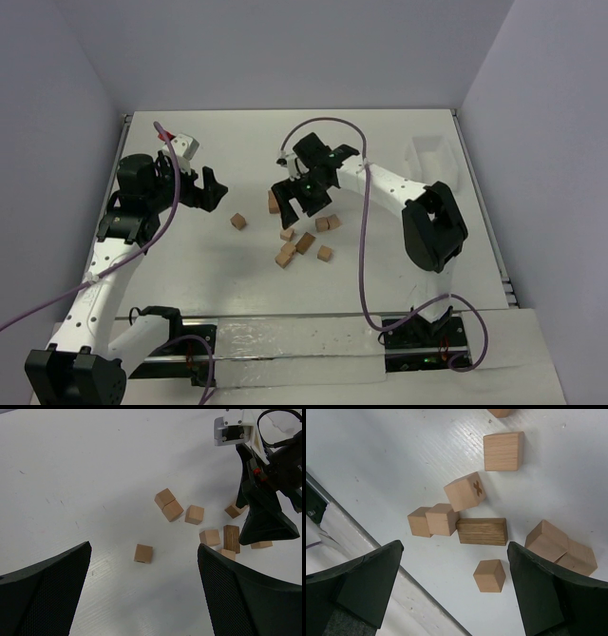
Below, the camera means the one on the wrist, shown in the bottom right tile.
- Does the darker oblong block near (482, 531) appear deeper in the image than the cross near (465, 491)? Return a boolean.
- true
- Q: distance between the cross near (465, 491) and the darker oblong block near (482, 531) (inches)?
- approx. 2.2 in
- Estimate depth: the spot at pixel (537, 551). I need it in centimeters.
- approx. 18.5 cm
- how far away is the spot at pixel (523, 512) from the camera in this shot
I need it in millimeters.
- approx. 203 mm
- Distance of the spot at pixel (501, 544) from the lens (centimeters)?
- approx. 21.6 cm
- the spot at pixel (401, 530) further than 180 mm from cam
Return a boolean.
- true
